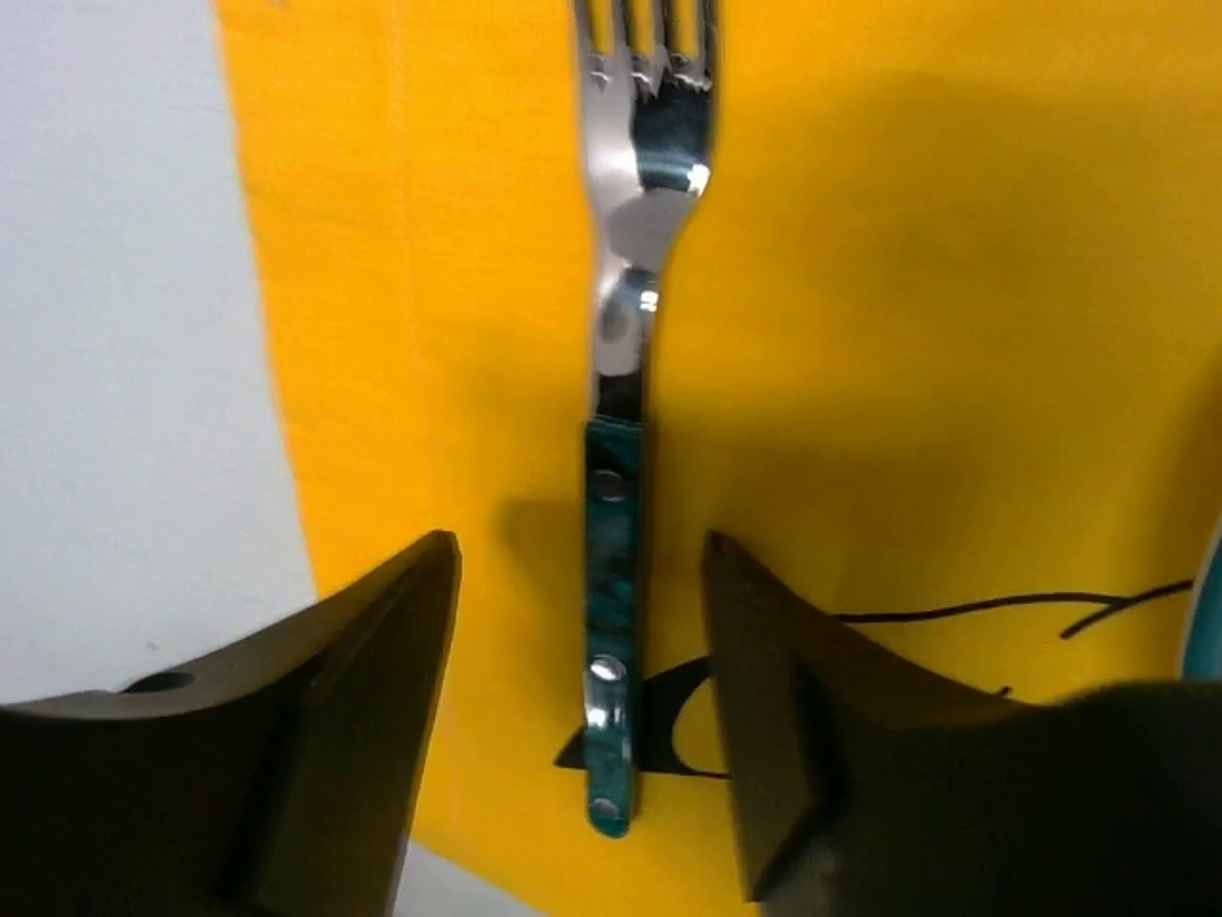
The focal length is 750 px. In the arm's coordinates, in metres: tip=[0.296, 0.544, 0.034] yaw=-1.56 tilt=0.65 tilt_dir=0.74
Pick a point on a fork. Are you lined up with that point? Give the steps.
Fork: at (621, 478)
Spot straight below the gripper: (584, 548)
Offset right in the image ≈ 0.008 m
Offset up in the image ≈ 0.018 m
Image right, in the arm's axes = (cos(yaw), sin(yaw)) = (cos(-1.56), sin(-1.56)) = (0.011, -1.000)
Image up, in the arm's axes = (-sin(yaw), cos(yaw)) = (1.000, 0.011)
Move = offset right × image right + offset up × image up = 0.008 × (0.011, -1.000) + 0.018 × (1.000, 0.011) = (0.018, -0.008) m
New position = tip + move = (0.296, 0.544) + (0.018, -0.008) = (0.314, 0.536) m
Distance to move = √(0.018² + (-0.008)²) = 0.01970 m
Lined up (within 0.02 m)? 0.01970 < 0.02, so yes
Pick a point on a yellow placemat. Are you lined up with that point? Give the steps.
Yellow placemat: at (917, 287)
Spot straight below the gripper: (584, 548)
Offset right in the image ≈ 0.054 m
Offset up in the image ≈ 0.056 m
Image right, in the arm's axes = (cos(yaw), sin(yaw)) = (cos(-1.56), sin(-1.56)) = (0.011, -1.000)
Image up, in the arm's axes = (-sin(yaw), cos(yaw)) = (1.000, 0.011)
Move = offset right × image right + offset up × image up = 0.054 × (0.011, -1.000) + 0.056 × (1.000, 0.011) = (0.057, -0.053) m
New position = tip + move = (0.296, 0.544) + (0.057, -0.053) = (0.353, 0.491) m
Distance to move = √(0.057² + (-0.053)²) = 0.078 m
Lined up (within 0.02 m)? 0.078 ≥ 0.02, so no
